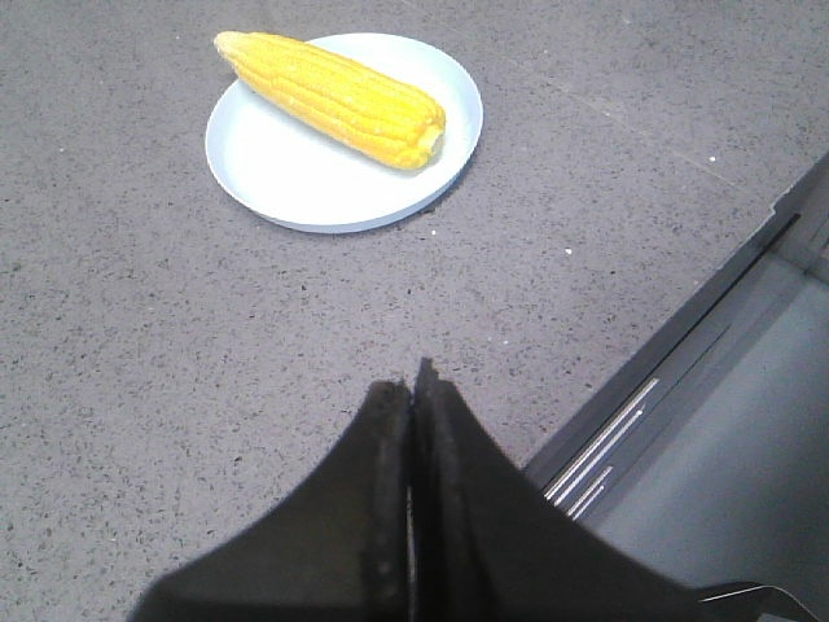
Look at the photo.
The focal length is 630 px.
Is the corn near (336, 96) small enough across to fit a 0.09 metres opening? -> yes
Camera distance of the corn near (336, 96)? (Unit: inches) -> 15.4 inches
